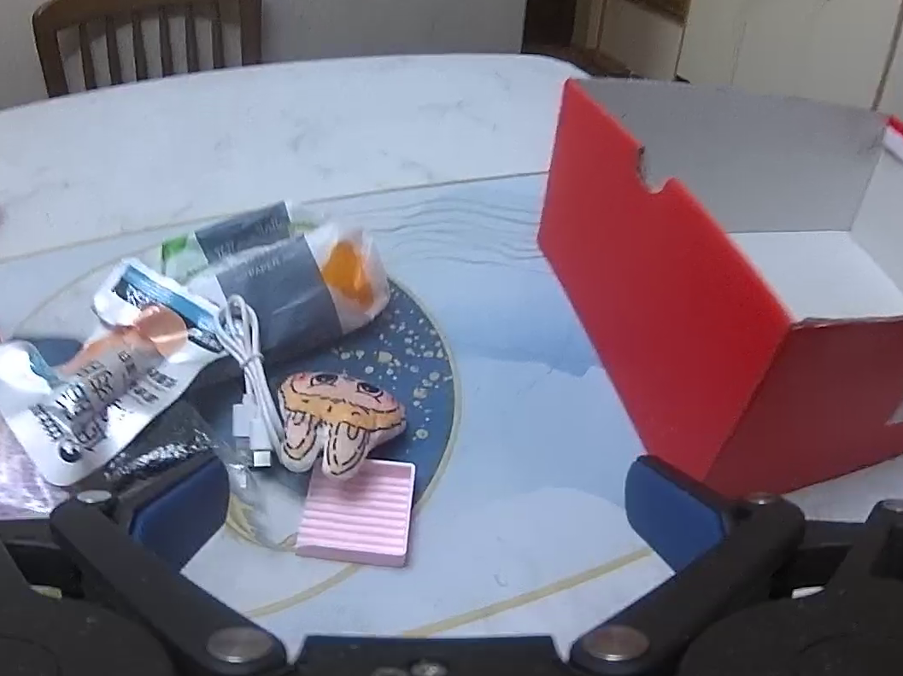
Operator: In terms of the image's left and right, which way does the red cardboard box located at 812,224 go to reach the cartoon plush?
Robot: left
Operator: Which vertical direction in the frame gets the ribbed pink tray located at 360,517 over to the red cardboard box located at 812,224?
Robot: up
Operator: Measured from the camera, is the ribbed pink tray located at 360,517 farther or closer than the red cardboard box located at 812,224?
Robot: closer
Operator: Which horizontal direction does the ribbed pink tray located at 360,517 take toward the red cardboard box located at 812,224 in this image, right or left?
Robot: right
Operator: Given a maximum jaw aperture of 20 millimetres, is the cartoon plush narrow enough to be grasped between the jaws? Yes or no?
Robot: No
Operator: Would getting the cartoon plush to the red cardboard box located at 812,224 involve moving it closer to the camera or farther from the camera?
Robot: farther
